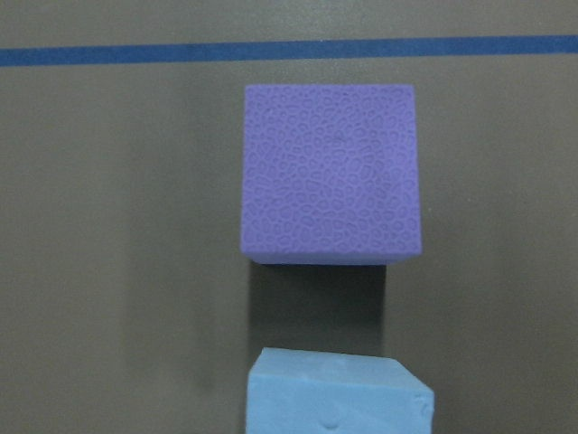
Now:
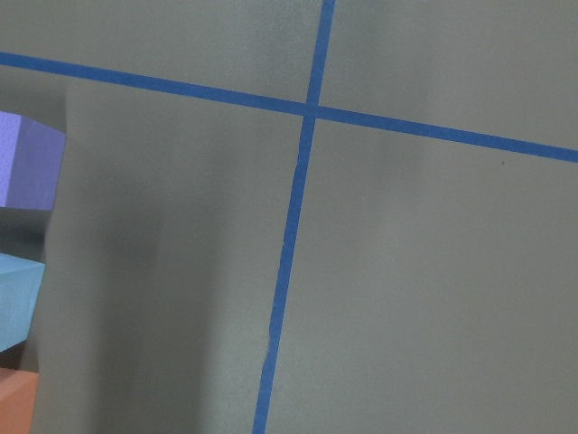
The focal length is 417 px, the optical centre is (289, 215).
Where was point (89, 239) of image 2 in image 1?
[457, 302]
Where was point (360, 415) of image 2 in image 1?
out of view
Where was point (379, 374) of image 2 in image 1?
out of view
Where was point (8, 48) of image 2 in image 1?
[272, 34]
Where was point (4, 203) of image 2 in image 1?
[416, 247]
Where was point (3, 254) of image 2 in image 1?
[321, 353]
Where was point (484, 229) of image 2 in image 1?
out of view
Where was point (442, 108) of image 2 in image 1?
out of view
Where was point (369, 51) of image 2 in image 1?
out of view
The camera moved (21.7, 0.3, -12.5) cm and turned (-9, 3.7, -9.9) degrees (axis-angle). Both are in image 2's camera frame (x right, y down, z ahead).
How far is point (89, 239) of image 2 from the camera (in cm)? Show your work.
Same point in image 1: (457, 302)
Lens distortion: small
Without the rotation = (457, 302) rotated by (9, -3.7, 9.9) degrees = (412, 258)
Disparity in x = 412 − 89 = 323 px
Pixels from centre = 412 − 289 = 123 px
Depth = (focal length × move right − pixels from centre × move ahead) / disparity = (417 × 21.7 − 123 × (-12.5)) / 323 = (9048.9 − (-1537.5)) / 323 = 10586.4 / 323 = 32.8 cm
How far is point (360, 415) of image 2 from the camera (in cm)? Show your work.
Same point in image 1: out of view, so can't triangulate
Estimated depth ≈ 33.9 cm
